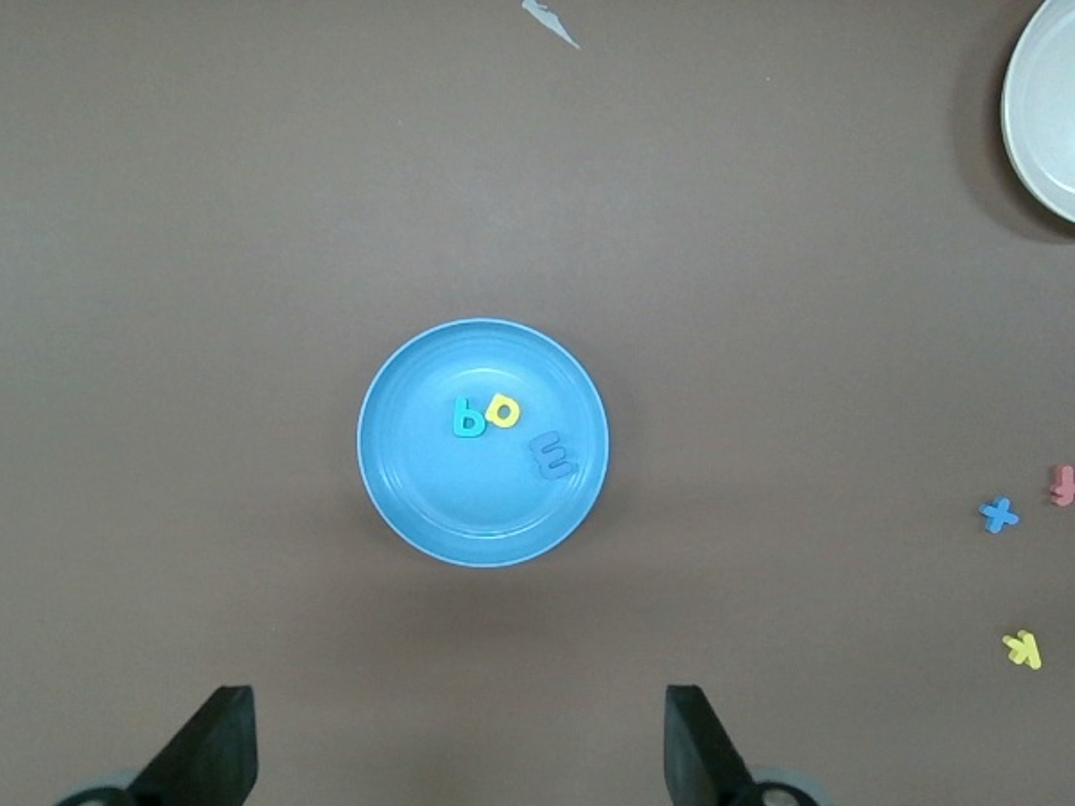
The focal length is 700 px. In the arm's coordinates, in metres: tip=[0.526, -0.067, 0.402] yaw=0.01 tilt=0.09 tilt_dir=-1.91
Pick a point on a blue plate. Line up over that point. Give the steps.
Blue plate: at (474, 489)
Spot straight below the gripper: (508, 431)
Gap right in the image ≈ -0.028 m
Gap up in the image ≈ -0.047 m
Image right, in the arm's axes = (cos(yaw), sin(yaw)) = (cos(0.01), sin(0.01)) = (1.000, 0.010)
Image up, in the arm's axes = (-sin(yaw), cos(yaw)) = (-0.010, 1.000)
Move = gap right * image right + gap up * image up = -0.028 * (1.000, 0.010) + (-0.047) * (-0.010, 1.000) = (-0.028, -0.047) m
Goal = tip + move = (0.526, -0.067) + (-0.028, -0.047) = (0.498, -0.114) m
Length of the move = sqrt((-0.028)^2 + (-0.047)^2) = 0.055 m
Lined up before moving (within 0.02 m)? 0.055 >= 0.02, so no
